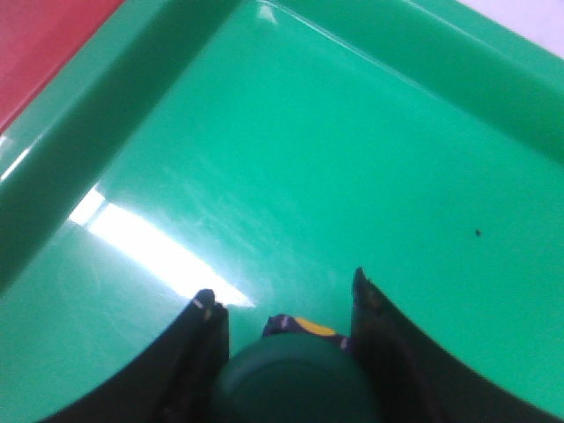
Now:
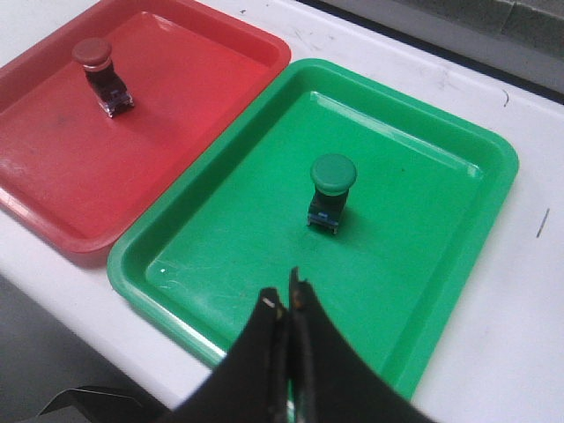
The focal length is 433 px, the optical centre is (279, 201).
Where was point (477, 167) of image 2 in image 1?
out of view
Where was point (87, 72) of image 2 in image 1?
out of view
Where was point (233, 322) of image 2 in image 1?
out of view
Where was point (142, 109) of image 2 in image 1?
out of view
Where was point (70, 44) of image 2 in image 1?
out of view
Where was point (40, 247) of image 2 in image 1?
out of view
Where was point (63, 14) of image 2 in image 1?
out of view
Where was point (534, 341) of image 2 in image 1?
out of view
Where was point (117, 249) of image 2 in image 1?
out of view
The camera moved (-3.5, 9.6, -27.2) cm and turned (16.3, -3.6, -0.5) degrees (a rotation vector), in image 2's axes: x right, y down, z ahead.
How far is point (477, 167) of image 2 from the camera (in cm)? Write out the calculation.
In image 1: out of view, so can't triangulate
Depth by eye: about 44.3 cm
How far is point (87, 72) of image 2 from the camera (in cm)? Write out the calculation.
In image 1: out of view, so can't triangulate
Depth by eye: about 43.4 cm
